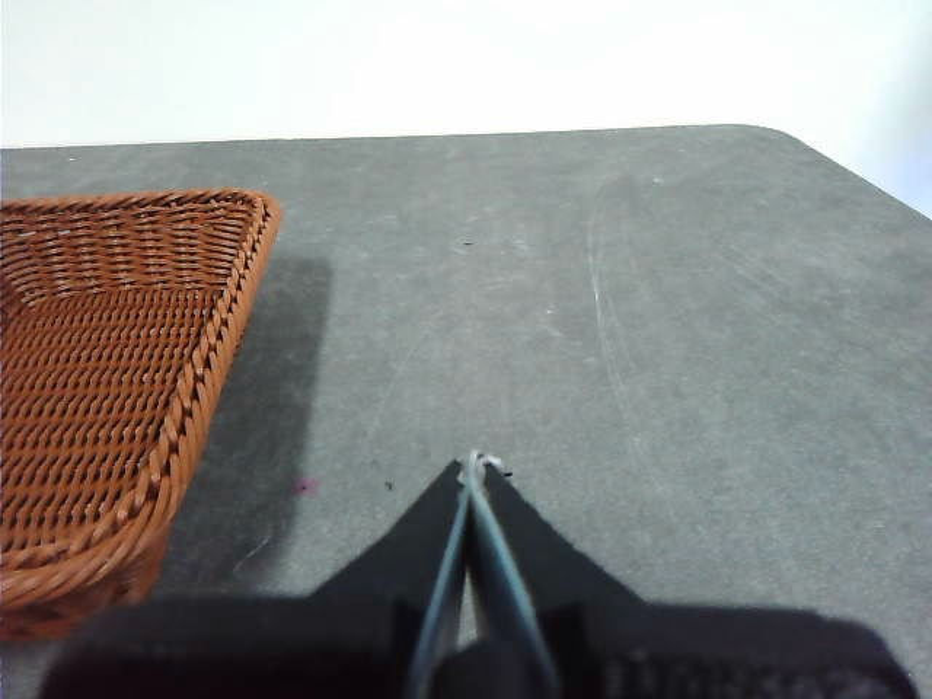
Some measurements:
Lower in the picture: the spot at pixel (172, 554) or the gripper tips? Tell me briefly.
In the picture, the spot at pixel (172, 554) appears lower than the gripper tips.
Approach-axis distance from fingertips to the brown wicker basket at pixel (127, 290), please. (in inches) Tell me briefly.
Looks like 10.9 in.
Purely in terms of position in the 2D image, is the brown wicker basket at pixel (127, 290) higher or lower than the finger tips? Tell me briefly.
In the 2D image, the brown wicker basket at pixel (127, 290) appears higher than the finger tips.
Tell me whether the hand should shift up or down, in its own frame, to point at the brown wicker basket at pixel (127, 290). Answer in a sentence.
Shift down.
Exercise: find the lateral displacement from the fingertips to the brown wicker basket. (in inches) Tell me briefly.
Maybe 8.5 in to the left.
